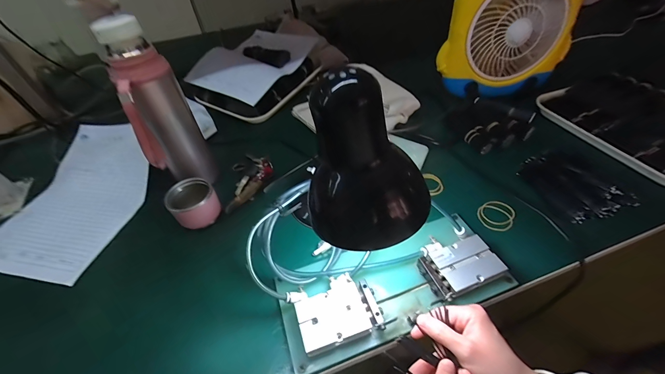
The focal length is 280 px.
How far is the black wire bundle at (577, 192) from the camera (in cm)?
44.4
